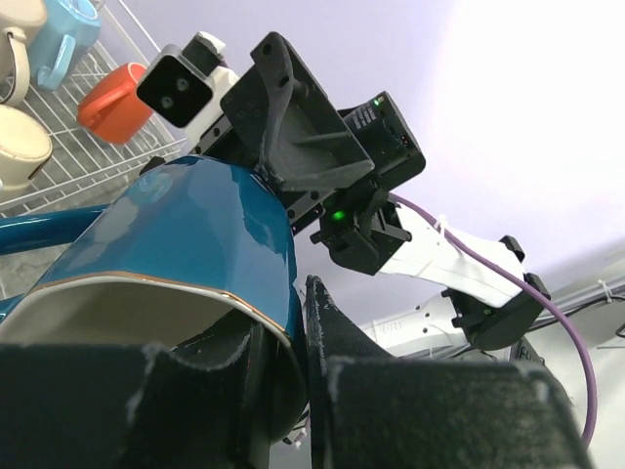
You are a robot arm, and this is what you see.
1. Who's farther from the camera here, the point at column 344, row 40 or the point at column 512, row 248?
The point at column 344, row 40
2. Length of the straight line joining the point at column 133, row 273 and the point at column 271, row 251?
1.7 in
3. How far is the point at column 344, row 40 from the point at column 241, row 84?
20.2 in
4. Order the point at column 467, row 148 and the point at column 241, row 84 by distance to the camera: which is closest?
The point at column 241, row 84
